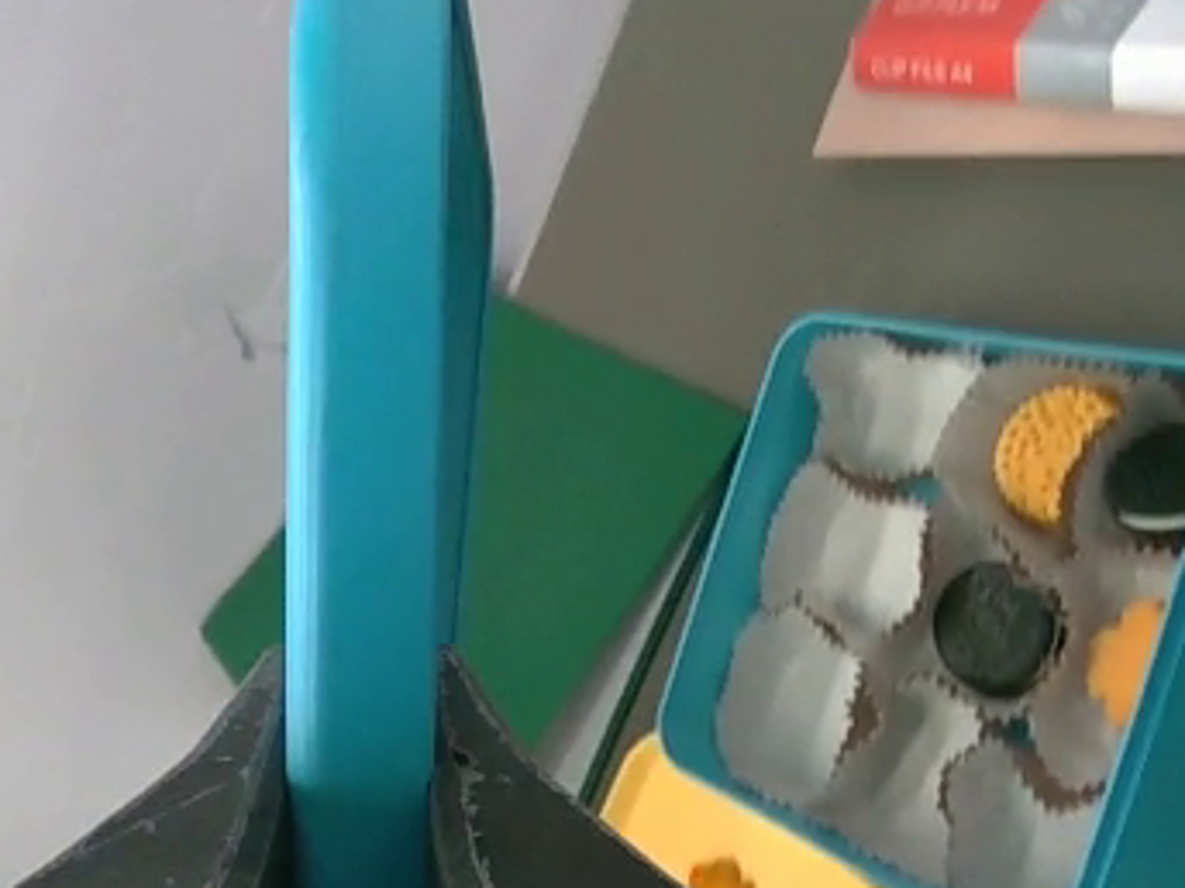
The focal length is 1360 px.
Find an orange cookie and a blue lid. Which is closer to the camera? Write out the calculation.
Orange cookie: at (1045, 435), depth ≈ 46.1 cm
Blue lid: at (387, 115), depth ≈ 10.1 cm
Depths: 10.1 < 46.1
Closer to the camera: blue lid
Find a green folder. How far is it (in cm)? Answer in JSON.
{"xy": [601, 452], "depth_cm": 67.6}
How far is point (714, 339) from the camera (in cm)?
63.9
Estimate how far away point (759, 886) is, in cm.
54.1
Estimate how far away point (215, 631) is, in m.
0.878
